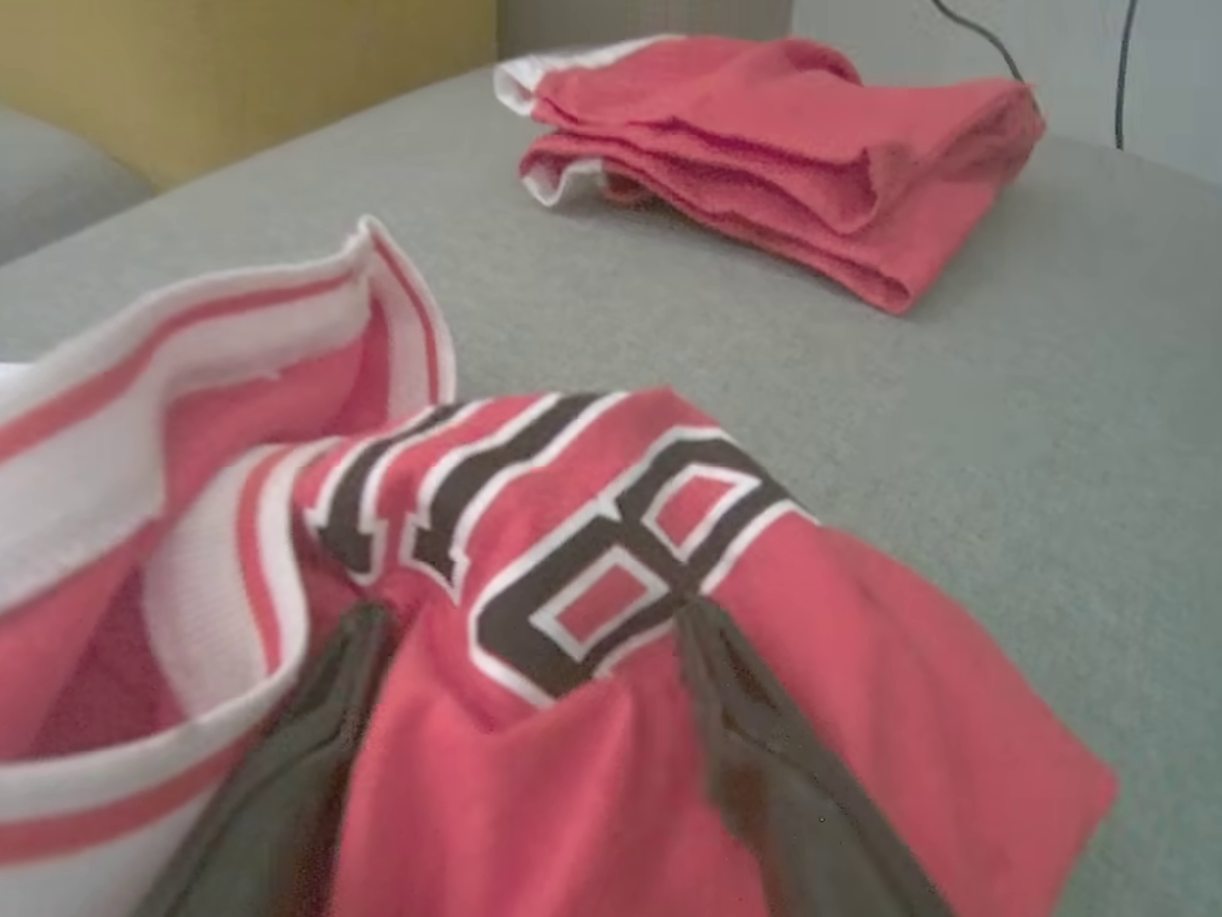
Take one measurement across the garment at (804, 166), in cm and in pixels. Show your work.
Physical size ≈ 17.3 cm
Edge pixels: (515, 111), (991, 203)
Size in pixels = √((991 - 515)² + (203 - 111)²) = 485 px
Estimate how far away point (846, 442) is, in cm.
19.8
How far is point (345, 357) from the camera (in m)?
0.142
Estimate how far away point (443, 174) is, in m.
0.307
